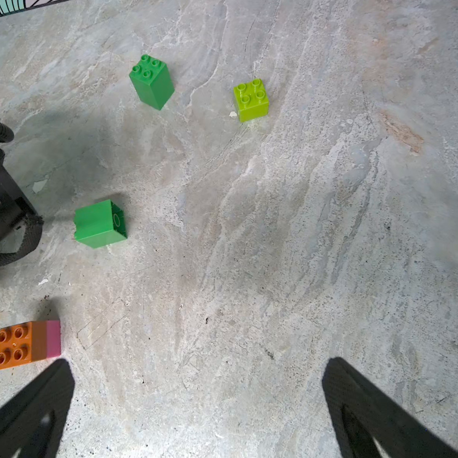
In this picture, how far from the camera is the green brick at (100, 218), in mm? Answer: 255 mm, roughly.
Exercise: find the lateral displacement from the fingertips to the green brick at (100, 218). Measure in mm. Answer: My estimate is 93 mm to the left.
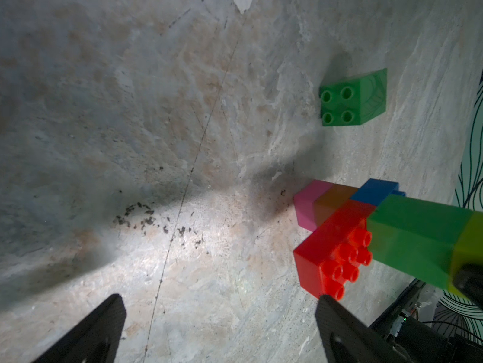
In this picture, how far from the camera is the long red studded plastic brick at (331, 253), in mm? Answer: 118 mm, roughly.
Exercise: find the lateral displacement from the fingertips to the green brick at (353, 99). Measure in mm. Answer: My estimate is 101 mm to the right.
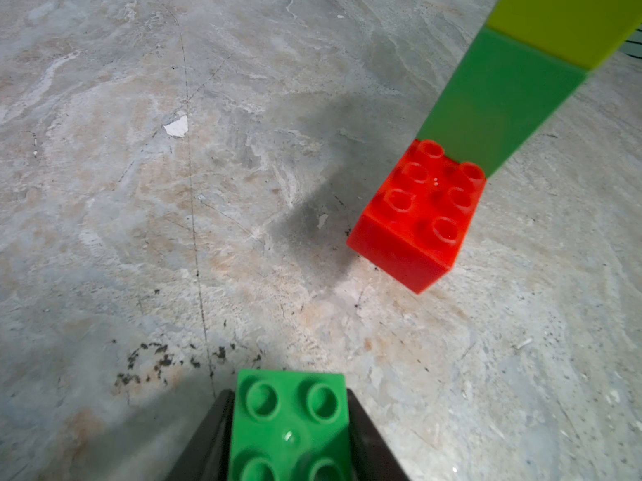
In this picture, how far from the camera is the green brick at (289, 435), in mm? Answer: 72 mm, roughly.
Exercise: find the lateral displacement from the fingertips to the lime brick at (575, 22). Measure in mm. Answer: My estimate is 77 mm to the right.
